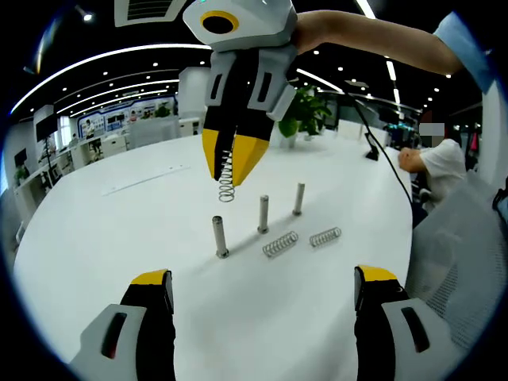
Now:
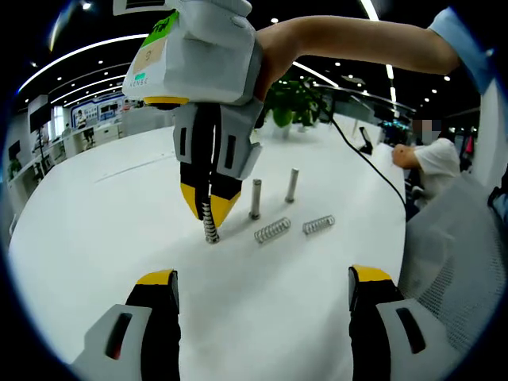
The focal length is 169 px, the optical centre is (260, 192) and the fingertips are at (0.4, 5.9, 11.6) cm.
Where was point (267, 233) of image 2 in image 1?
[275, 247]
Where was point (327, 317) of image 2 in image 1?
[333, 324]
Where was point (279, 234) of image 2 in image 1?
[287, 247]
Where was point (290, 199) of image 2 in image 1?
[298, 212]
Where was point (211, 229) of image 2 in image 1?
[221, 242]
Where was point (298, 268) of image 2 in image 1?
[305, 280]
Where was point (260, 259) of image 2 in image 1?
[268, 271]
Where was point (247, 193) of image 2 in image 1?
[255, 207]
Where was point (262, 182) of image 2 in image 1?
[269, 198]
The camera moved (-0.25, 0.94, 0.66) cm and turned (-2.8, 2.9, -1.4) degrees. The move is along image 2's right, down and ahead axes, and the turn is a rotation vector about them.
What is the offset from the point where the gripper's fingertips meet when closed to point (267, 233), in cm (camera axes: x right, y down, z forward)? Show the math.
Same point in image 1: (275, 247)
Lens distortion: small
Without the rotation = (275, 247) rotated by (2.8, -2.9, 1.4) degrees = (265, 238)
Disparity in y = 238 - 233 = 5 px, too small to triangulate
Depth ≈ 21.2 cm
Right of the camera ≈ 0.8 cm
Down from the camera ≈ 5.3 cm
From the fingertips = (right, down, depth) - fingertips = (0.8, 5.3, 21.2) - (0.4, 5.9, 11.6) = (0.4, -0.6, 9.6) cm
Between the fingers? no
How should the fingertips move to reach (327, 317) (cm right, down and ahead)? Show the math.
Same point in image 1: (333, 324)
Lens distortion: too large to triangulate
Depth ≈ 12.1 cm
Right of the camera ≈ 6.5 cm
Down from the camera ≈ 12.2 cm
From the fingertips = (right, down, depth) - fingertips = (6.5, 12.2, 12.1) - (0.4, 5.9, 11.6) = (6.1, 6.3, 0.5) cm
Between the fingers? no
